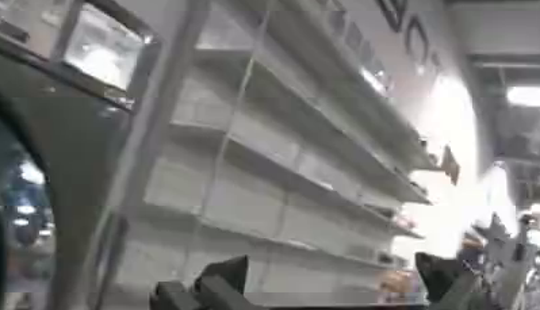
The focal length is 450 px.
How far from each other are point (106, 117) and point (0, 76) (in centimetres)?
15.6

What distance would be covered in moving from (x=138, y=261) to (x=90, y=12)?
53.66 inches

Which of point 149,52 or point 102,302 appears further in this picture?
point 102,302

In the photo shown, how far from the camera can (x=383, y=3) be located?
3730 mm

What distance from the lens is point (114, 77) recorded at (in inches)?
26.86

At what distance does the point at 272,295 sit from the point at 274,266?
205 mm

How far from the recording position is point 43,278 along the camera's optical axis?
25.58 inches

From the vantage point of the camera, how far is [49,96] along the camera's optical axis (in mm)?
607

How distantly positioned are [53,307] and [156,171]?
1.194 metres

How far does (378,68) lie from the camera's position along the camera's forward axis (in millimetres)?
3798

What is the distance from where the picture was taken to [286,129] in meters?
2.730

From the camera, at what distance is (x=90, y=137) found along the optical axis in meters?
0.670

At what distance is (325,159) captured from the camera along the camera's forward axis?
3212 mm

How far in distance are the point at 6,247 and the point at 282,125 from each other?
7.077ft

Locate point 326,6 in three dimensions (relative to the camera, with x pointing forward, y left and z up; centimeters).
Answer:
(299.2, -38.8, 99.6)

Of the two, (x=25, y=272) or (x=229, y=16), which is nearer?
(x=25, y=272)

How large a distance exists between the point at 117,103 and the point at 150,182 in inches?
46.15

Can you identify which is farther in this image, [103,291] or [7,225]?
[103,291]

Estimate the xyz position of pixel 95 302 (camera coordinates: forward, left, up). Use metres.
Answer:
(1.700, 0.633, -0.540)

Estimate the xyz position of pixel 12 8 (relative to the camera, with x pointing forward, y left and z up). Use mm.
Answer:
(549, 295, 169)

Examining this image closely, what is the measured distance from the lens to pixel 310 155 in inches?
119.62
